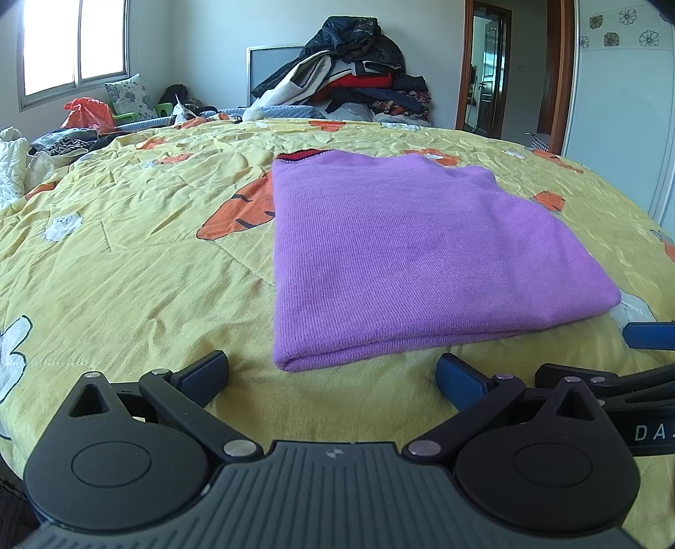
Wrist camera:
Prompt: Could you check if point (514,127) is closer to the camera than 7.5 m?
(a) Yes (b) No
Response: (a)

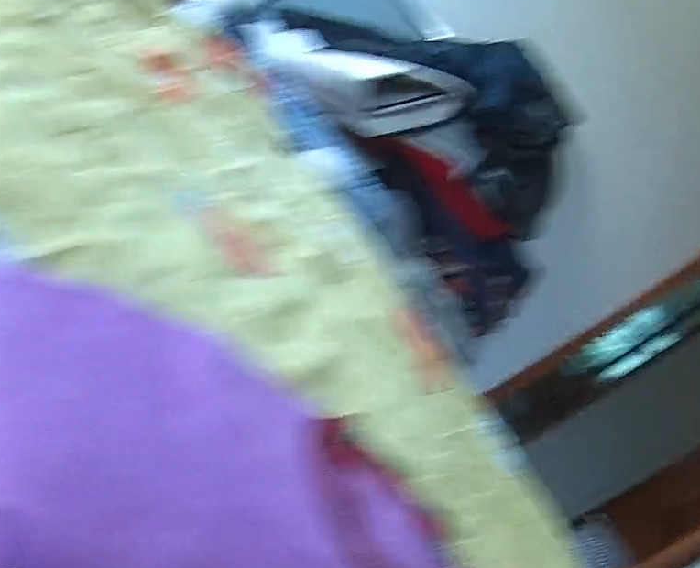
Prompt: Could you check if point (555,457) is closer to the camera than 3 m?
(a) Yes (b) No
Response: (b)

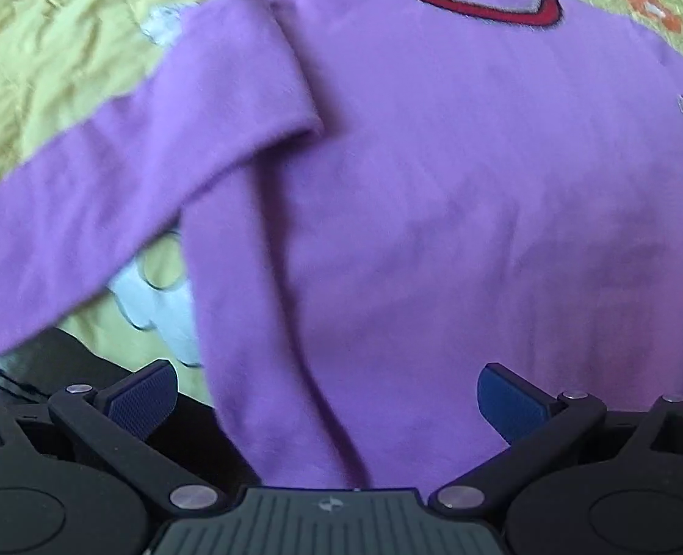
Prompt: Could you check if point (265,286) is closer to the camera than 0.34 m?
(a) Yes (b) No
Response: (a)

